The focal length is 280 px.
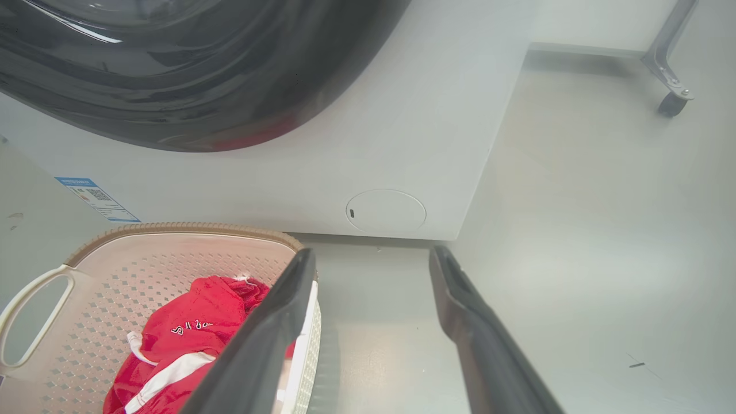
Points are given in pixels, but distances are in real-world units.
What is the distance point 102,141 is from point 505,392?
409mm

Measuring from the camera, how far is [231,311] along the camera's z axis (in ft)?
1.039

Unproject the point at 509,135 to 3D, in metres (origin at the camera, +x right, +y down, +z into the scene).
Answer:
(0.284, -0.187, 0.559)

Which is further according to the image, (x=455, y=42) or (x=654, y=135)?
(x=654, y=135)

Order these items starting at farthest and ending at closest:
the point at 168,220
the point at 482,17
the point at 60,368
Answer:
1. the point at 168,220
2. the point at 60,368
3. the point at 482,17

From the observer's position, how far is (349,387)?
31.5cm

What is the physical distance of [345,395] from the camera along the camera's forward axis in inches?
12.21

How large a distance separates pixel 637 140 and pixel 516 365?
2.255 ft

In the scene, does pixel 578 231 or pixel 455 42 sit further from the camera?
pixel 578 231

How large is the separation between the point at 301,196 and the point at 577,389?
39.2 centimetres

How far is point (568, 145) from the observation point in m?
0.524

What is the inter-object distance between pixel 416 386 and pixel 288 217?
0.262 meters

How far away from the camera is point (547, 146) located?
528 millimetres

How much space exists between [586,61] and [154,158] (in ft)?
2.989

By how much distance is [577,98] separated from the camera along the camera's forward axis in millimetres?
599

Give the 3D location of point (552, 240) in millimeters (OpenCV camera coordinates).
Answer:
(281, 17, 422)

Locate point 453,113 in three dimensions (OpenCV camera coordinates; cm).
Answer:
(7.2, -9.6, 23.3)

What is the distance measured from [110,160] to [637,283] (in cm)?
67.7

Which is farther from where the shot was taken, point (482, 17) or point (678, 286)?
point (678, 286)

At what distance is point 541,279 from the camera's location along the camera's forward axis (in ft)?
1.284

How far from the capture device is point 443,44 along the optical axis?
0.190 m

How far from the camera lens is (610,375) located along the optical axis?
30.9 cm

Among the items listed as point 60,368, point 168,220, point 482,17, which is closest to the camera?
point 482,17
